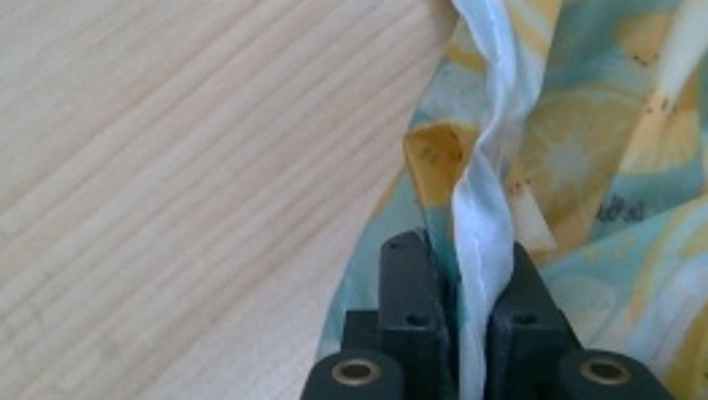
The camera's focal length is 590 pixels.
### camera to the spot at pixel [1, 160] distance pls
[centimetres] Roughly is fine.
19 centimetres.

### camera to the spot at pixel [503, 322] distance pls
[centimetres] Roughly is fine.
8 centimetres.

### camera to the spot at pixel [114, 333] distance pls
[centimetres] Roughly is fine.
15 centimetres.

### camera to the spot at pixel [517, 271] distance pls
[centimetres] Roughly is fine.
9 centimetres.

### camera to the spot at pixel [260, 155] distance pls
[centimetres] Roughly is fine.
17 centimetres.

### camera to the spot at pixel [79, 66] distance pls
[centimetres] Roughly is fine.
19 centimetres.

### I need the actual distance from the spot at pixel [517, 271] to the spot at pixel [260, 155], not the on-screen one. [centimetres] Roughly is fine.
10 centimetres.

